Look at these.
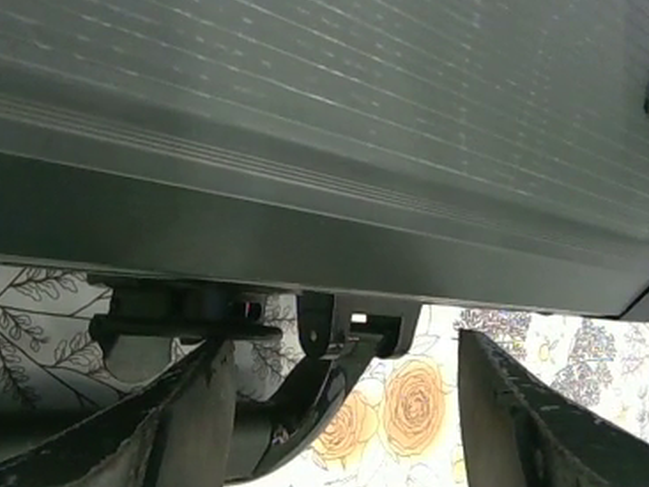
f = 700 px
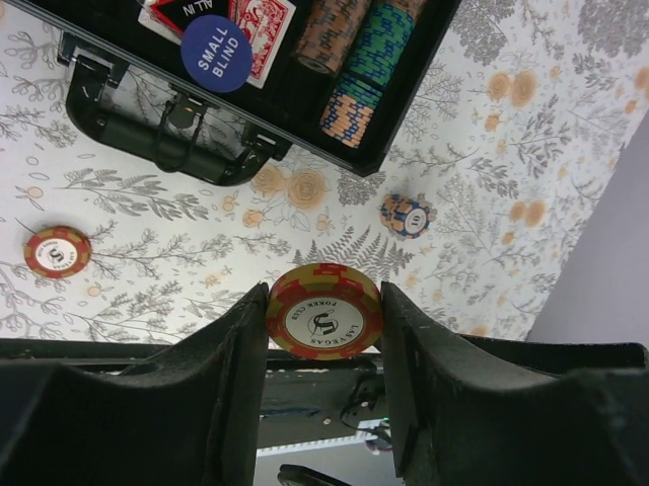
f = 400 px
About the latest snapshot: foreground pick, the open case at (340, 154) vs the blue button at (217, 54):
the blue button
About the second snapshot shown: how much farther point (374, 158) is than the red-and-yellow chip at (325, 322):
21.4 cm
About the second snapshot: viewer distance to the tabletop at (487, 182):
49.1 cm
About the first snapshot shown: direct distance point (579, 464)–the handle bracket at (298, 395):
13.4 cm
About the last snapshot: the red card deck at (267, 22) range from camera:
28.6 cm
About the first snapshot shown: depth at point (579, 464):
7.8 cm
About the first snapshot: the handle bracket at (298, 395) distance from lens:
20.5 cm
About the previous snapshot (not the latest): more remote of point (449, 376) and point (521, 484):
point (449, 376)
